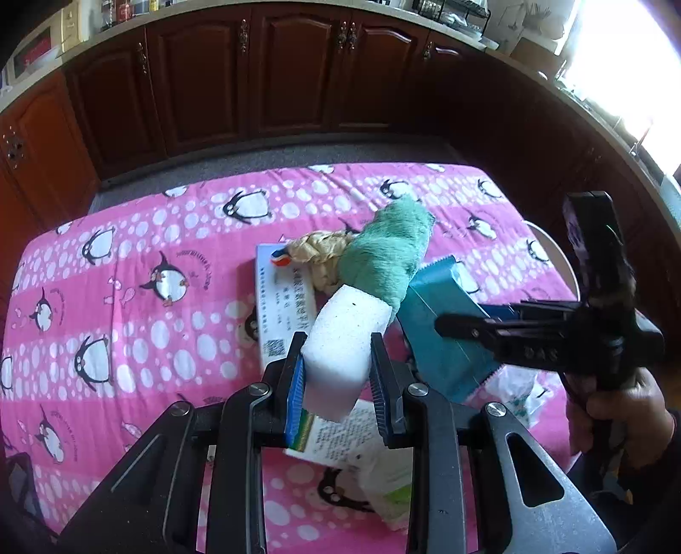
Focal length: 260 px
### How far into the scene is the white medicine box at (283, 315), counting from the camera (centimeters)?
19.4 centimeters or so.

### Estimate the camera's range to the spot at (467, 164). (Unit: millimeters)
Somewhere near 1350 millimeters.

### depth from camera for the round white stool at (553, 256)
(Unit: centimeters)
Around 49.6 centimeters.

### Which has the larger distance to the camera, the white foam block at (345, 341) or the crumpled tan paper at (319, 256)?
the crumpled tan paper

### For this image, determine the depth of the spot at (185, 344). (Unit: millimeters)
184 millimeters, roughly.

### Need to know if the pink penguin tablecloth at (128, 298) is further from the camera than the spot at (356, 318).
Yes

